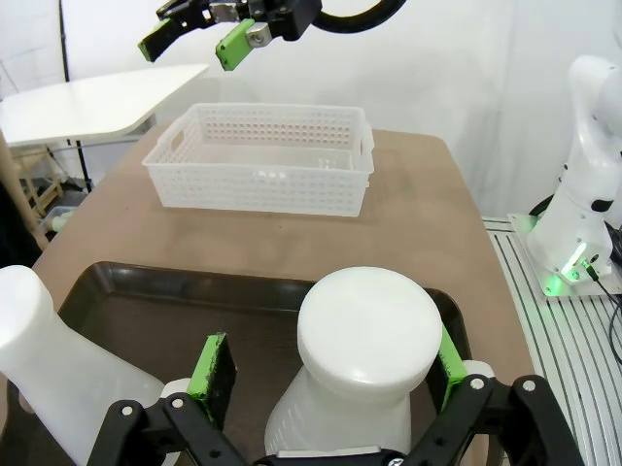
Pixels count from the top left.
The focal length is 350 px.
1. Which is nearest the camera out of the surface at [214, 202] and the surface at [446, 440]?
the surface at [446, 440]
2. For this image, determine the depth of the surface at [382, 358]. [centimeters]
9.6 cm
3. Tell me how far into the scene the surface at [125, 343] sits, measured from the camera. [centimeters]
29.1 cm
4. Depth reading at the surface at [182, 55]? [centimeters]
120.4 cm
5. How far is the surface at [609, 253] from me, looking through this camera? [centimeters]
54.7 cm
